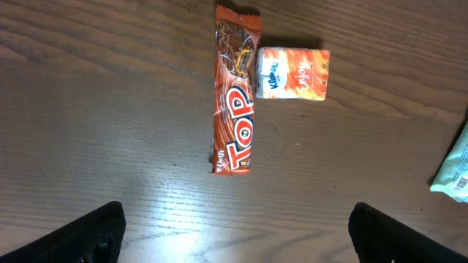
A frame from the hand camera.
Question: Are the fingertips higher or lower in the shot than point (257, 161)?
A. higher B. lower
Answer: B.

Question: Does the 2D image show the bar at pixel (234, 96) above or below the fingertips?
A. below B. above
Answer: B.

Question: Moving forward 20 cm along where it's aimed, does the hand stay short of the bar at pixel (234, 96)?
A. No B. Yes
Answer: A.

